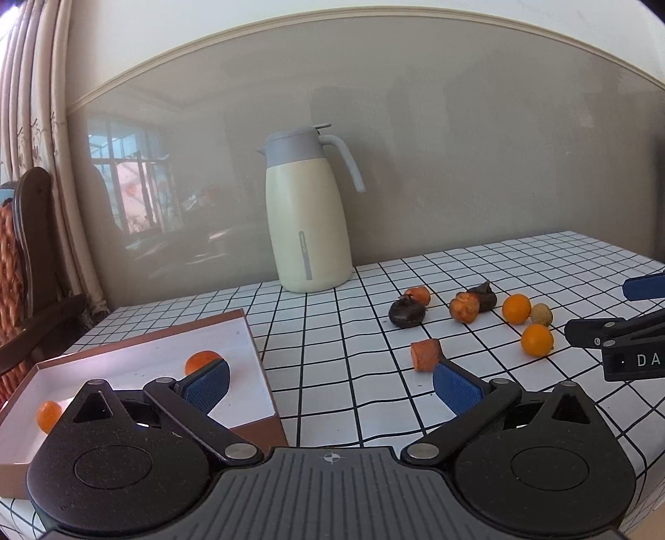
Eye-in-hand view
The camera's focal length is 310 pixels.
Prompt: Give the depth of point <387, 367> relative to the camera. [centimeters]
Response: 29.3 cm

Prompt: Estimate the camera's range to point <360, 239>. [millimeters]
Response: 635 mm

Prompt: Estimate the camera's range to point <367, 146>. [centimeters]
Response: 57.7 cm

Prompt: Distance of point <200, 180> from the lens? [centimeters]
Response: 58.4 cm

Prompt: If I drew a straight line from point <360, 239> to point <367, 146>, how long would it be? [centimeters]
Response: 19.3 cm

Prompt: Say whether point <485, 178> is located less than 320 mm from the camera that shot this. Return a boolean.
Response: False

